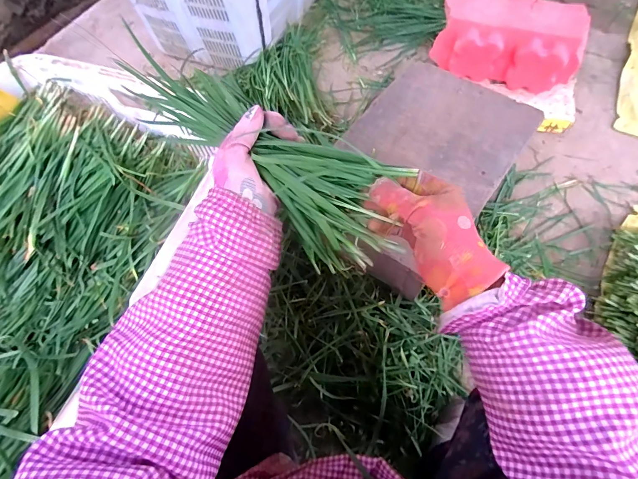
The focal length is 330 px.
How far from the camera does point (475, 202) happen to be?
0.569 m

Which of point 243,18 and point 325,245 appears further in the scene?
point 243,18

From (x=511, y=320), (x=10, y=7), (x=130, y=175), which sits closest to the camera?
(x=511, y=320)

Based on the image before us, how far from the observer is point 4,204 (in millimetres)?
515

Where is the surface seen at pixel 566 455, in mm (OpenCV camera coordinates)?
(169, 148, 225)

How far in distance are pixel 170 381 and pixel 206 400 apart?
3.6 cm

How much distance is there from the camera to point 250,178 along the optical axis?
0.309 metres

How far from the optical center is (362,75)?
1011mm

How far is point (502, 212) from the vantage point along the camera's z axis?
77.8cm

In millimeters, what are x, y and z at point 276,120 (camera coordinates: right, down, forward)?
(-44, -123, 340)

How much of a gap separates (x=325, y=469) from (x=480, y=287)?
257 mm

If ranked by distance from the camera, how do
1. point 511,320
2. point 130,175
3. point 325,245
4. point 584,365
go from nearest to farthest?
point 584,365 → point 511,320 → point 325,245 → point 130,175

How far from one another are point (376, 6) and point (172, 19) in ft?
2.176

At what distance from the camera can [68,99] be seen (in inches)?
22.59

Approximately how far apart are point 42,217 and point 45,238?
0.032 m

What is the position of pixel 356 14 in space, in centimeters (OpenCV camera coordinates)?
(12.9, -76.3, 112.1)

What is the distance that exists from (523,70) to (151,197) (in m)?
0.909

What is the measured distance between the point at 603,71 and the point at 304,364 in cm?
116.0

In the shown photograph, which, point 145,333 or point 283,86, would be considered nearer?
point 145,333

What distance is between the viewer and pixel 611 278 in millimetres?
690

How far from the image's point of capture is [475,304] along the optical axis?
0.256 metres

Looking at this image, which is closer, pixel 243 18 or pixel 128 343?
pixel 128 343

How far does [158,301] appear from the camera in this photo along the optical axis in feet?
0.980
